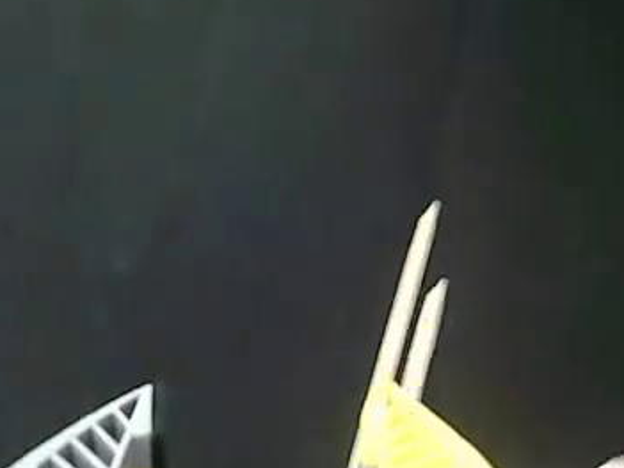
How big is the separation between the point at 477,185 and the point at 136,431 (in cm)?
25.3

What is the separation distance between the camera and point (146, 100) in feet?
1.185

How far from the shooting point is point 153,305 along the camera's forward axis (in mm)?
324

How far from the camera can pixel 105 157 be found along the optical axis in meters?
0.350

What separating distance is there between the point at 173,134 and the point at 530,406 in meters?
0.183

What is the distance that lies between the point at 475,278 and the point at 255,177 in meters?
0.099

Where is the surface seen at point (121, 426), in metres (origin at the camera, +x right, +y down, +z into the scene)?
(-0.028, 0.028, 0.115)

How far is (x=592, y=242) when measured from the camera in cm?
33.5

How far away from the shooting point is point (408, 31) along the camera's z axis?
37.4cm

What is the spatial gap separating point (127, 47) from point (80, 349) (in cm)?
14.5

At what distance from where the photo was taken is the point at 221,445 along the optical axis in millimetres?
303

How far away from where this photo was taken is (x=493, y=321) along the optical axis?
32.2 cm

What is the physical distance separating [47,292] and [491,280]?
180 mm

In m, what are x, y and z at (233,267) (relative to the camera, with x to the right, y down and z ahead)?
(-0.032, 0.014, 0.331)

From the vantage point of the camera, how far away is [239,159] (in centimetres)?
35.0

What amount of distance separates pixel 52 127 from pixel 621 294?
24.6 cm

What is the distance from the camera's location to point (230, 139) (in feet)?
1.159

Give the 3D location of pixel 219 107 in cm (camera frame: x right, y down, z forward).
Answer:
(-4.1, -5.6, 36.0)
